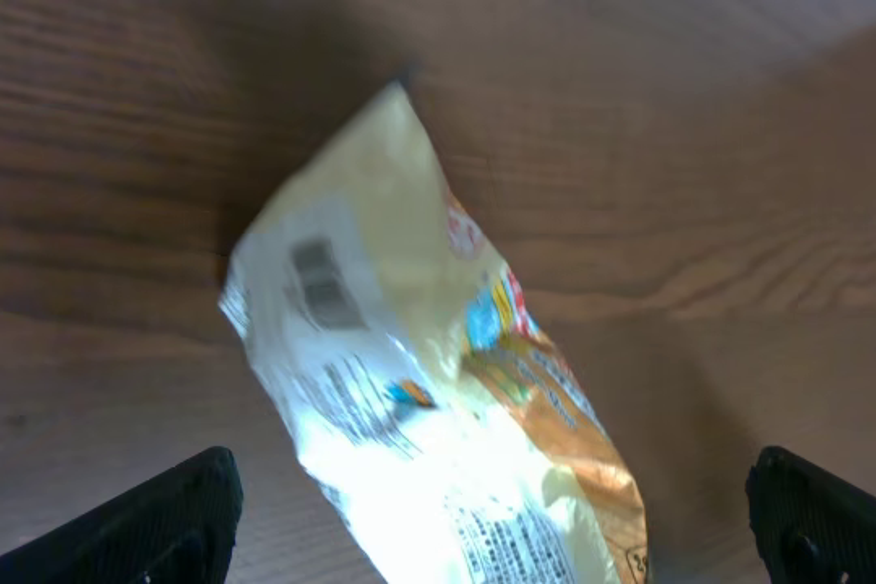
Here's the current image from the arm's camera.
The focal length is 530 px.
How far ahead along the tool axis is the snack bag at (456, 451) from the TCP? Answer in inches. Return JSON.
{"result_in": 1.7}
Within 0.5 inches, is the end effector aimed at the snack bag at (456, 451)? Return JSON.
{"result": false}
